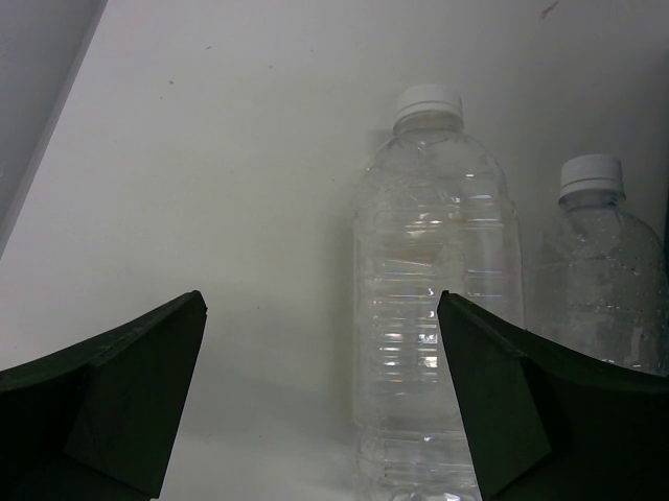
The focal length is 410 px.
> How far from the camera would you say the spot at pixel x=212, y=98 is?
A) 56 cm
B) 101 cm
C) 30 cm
C
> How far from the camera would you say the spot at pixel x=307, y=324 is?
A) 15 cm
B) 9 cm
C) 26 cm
C
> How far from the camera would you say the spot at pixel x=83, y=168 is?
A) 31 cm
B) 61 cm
A
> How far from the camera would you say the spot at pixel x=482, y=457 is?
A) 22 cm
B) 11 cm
B
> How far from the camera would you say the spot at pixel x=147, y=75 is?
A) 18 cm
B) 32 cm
B
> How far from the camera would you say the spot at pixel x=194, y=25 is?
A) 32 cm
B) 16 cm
A
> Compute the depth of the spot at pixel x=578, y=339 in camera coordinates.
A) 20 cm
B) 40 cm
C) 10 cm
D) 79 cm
A
